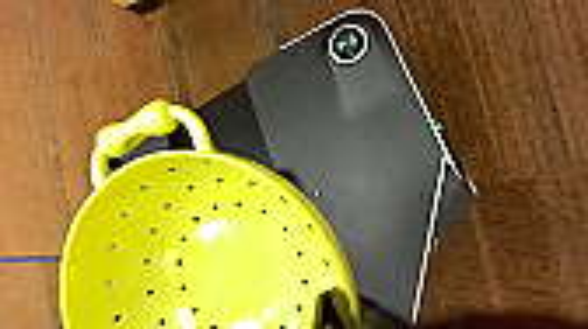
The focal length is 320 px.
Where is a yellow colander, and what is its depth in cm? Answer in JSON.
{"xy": [204, 250], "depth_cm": 16.0}
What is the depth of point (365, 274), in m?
0.409
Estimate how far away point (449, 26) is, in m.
0.629
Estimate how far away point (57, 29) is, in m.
1.078
